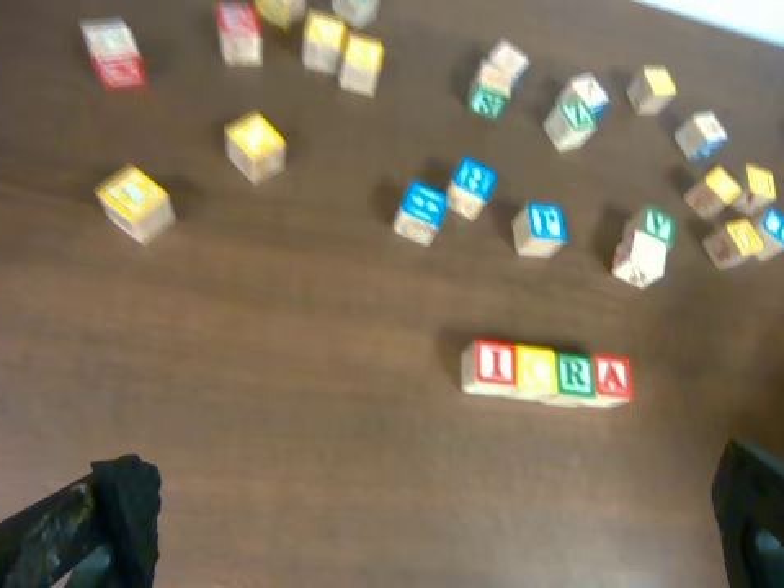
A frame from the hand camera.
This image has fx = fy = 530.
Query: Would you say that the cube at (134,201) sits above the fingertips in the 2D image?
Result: Yes
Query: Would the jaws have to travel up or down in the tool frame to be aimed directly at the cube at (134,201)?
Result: Down
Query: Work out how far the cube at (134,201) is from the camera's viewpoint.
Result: Around 13.4 inches
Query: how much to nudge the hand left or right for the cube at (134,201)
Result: 7.3 inches left
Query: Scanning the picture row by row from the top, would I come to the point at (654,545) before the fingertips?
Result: No
